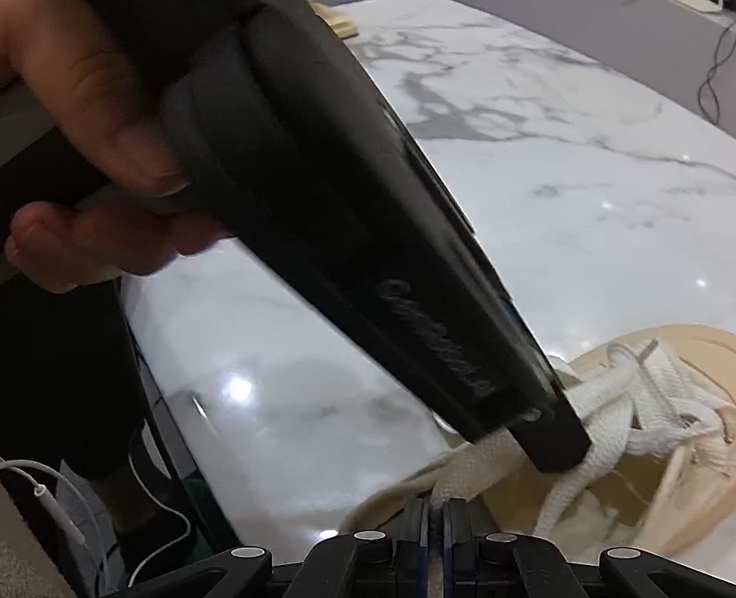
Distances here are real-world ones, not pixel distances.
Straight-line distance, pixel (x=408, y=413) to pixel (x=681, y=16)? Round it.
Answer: 155 cm.
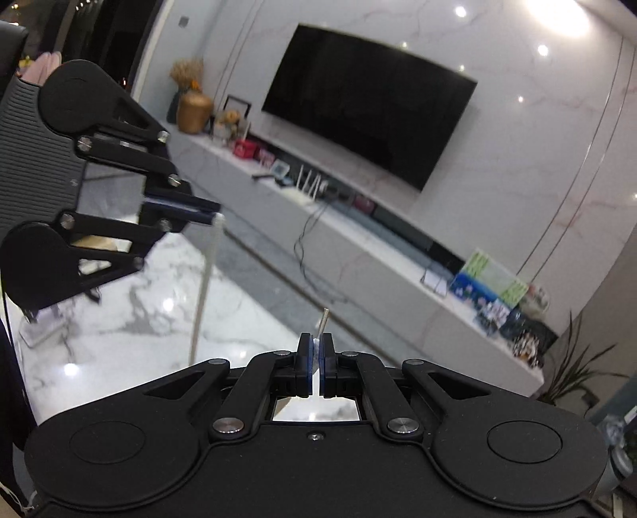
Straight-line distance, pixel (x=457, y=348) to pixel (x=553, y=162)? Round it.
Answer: 110 cm.
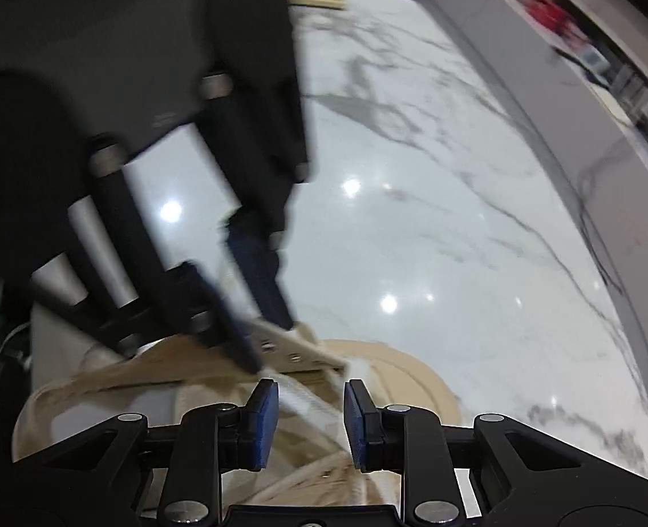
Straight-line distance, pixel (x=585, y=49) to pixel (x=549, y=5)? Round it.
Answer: 29 cm.
